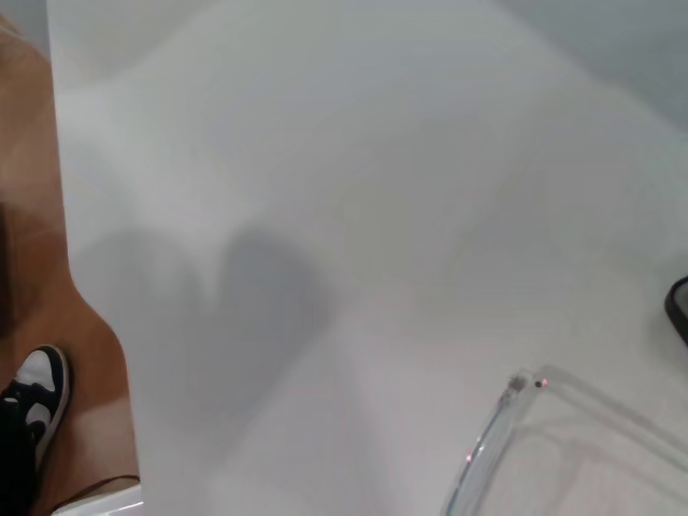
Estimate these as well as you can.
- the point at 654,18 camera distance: 31 centimetres
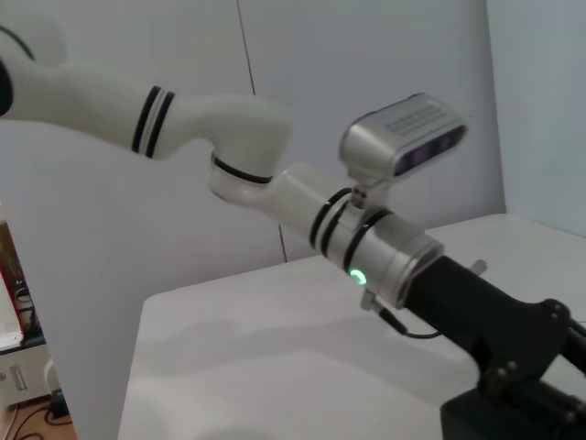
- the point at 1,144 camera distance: 73 centimetres
